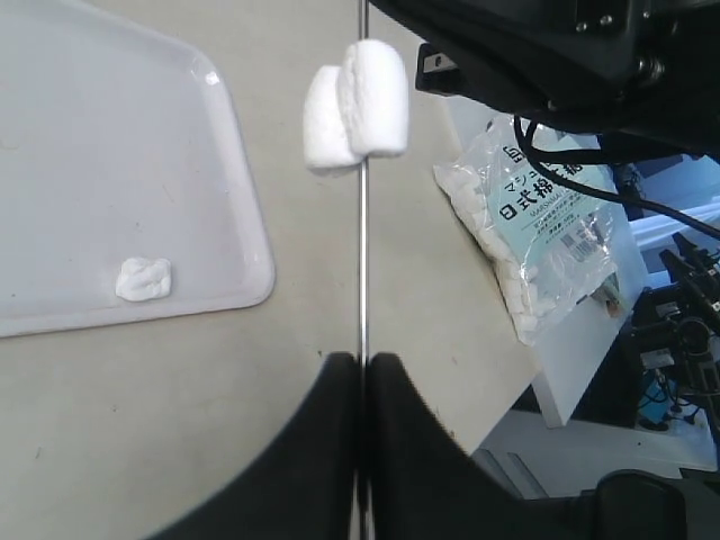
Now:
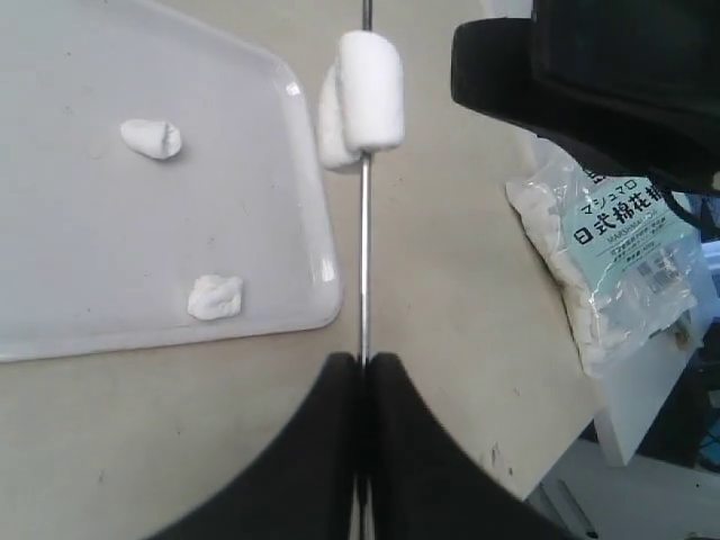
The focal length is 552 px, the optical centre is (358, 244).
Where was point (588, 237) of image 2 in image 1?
[513, 213]
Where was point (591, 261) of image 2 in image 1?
[516, 235]
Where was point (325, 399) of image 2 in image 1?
on the gripper
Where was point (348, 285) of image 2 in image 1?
[279, 264]
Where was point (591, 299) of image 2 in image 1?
[520, 271]
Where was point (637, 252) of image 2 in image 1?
[558, 224]
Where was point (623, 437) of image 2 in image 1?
[560, 398]
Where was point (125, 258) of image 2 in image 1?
[47, 244]
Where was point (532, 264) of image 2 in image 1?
[464, 242]
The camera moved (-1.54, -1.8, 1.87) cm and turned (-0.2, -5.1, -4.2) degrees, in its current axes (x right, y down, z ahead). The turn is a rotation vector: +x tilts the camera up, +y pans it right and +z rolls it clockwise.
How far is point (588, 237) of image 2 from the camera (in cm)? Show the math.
In image 1: (513, 213)
Lens distortion: small
Corrected for the turn = (513, 213) rotated by (0.2, 5.1, 4.2) degrees = (570, 224)
Disparity in x = 570 - 588 = -18 px
Pixels from centre = 570 - 358 = 212 px
Depth = (focal length · move right - pixels from centre · move ahead) / disparity = (552 · (-1.54) - 212 · 1.87) / (-18) = (-850.08 - 396.44) / (-18) = -1246.52 / (-18) = 69.3 cm
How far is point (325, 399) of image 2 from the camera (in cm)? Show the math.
In image 1: it moves with the camera, so can't triangulate
Estimated depth ≈ 9.3 cm
